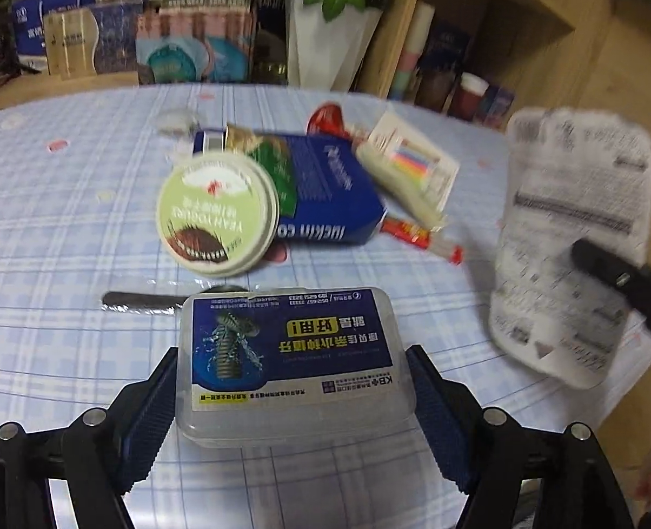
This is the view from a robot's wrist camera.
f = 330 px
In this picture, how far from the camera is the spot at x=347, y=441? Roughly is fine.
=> 18 centimetres
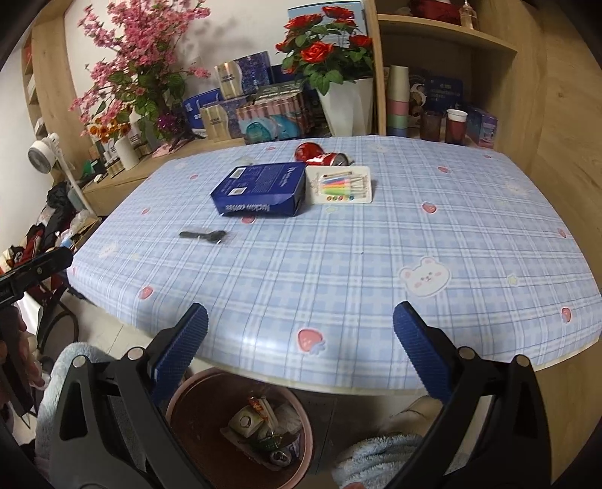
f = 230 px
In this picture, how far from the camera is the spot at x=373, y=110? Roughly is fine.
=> 59 centimetres
